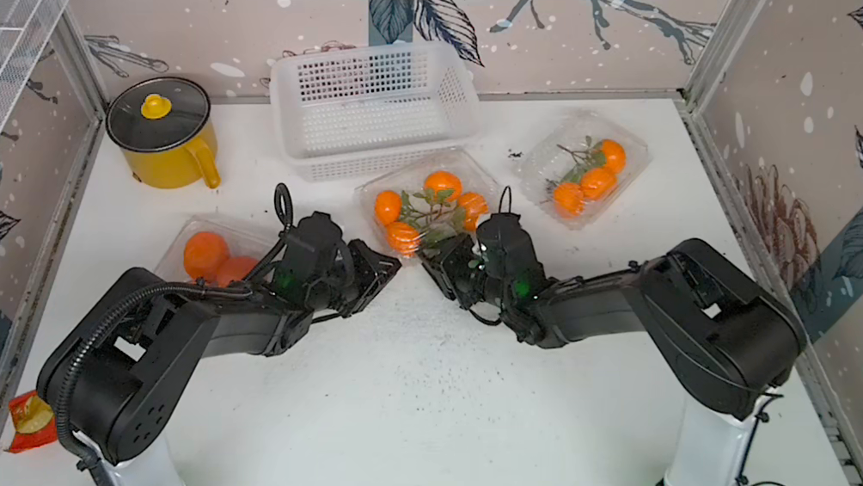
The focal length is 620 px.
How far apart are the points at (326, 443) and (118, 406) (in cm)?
43.5
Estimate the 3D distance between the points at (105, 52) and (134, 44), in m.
0.063
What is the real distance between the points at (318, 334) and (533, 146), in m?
0.495
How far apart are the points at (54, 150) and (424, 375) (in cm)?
79.4
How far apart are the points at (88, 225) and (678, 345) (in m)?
0.935
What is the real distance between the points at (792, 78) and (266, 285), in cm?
86.5
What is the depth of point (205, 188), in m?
1.060
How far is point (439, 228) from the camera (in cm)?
102.0
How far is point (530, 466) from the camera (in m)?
0.807
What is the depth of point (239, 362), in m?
0.896
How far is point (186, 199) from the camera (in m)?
1.093
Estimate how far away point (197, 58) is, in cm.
121.2
